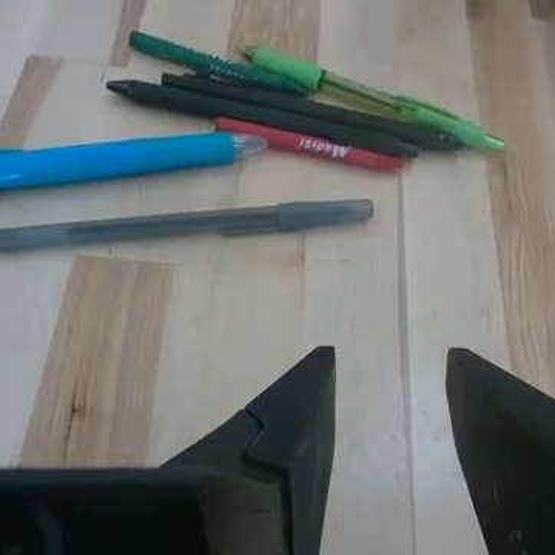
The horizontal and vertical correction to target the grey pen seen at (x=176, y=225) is 0.081 m to the left and 0.003 m up.
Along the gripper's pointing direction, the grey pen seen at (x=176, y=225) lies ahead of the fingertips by 0.104 m.
